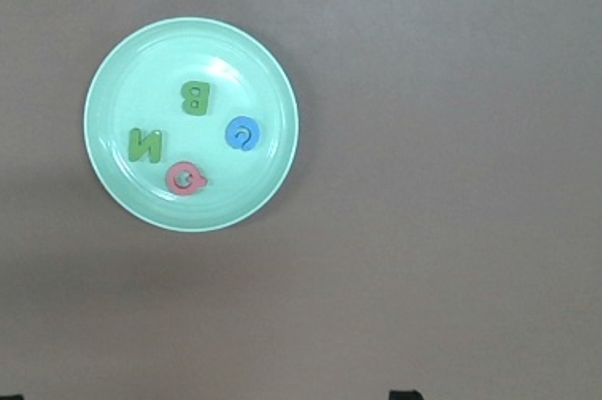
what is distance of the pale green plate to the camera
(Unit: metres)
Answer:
0.576 metres.
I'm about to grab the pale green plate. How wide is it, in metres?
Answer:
0.198 metres.
